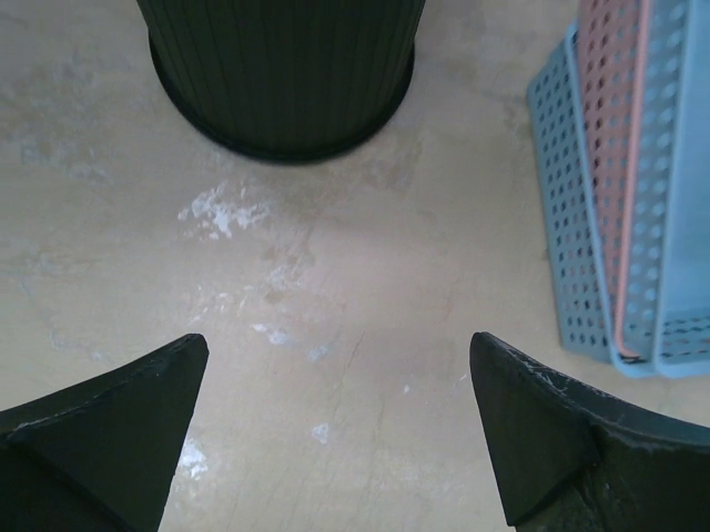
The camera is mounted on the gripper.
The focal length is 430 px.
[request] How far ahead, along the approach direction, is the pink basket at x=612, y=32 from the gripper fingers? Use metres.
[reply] approximately 0.249 m
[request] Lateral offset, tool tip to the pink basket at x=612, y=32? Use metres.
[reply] right by 0.191 m
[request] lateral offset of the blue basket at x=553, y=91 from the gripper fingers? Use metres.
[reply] right by 0.183 m
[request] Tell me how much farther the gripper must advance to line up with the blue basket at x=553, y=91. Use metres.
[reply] approximately 0.294 m
